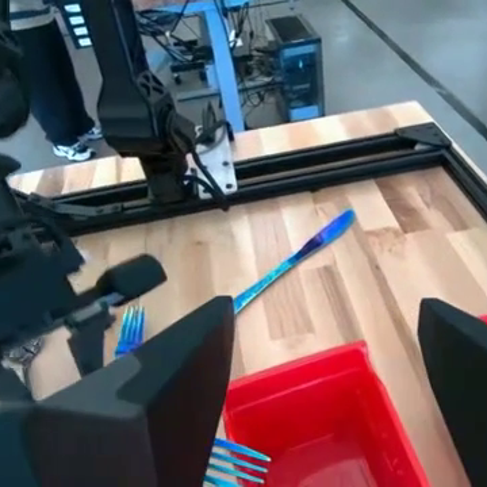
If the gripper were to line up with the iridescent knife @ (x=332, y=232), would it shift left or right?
Right.
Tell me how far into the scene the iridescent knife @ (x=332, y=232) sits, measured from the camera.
Approx. 519 mm.
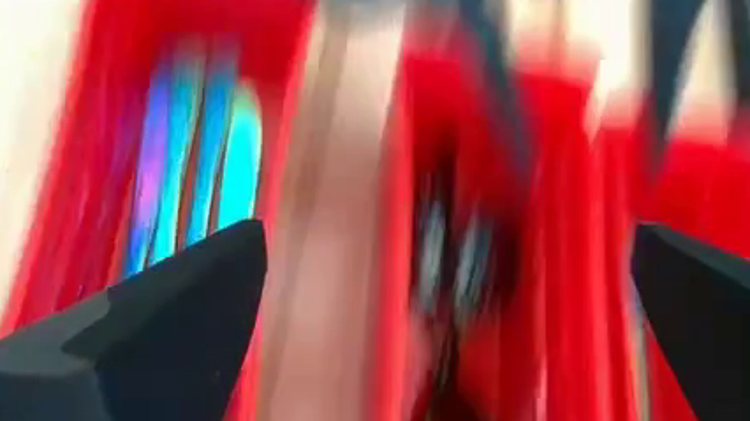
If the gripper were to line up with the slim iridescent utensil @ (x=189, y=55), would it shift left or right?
Left.
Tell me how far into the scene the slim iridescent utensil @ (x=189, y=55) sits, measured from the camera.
Approx. 344 mm.
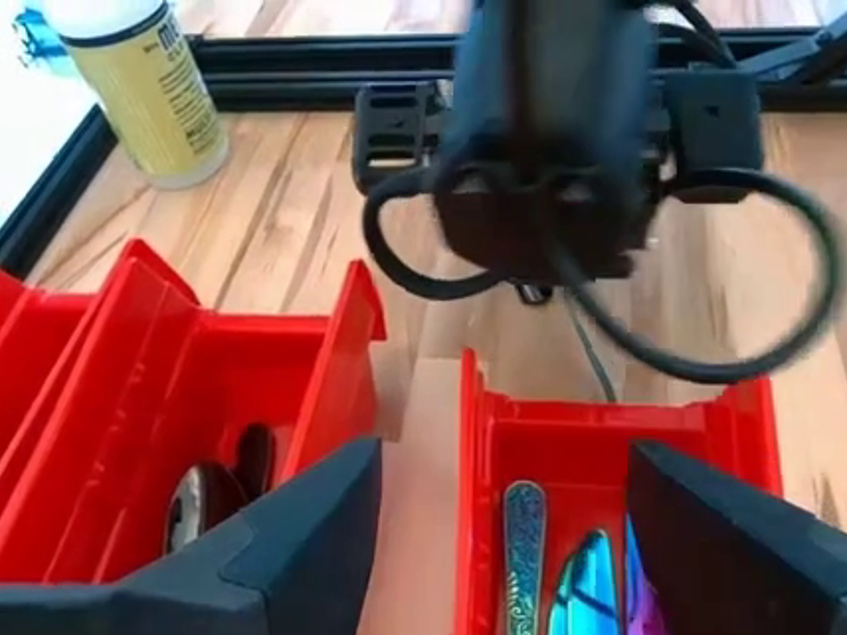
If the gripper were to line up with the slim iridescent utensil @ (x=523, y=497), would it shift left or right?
Right.
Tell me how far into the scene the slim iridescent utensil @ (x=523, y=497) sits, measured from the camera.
Approx. 291 mm.
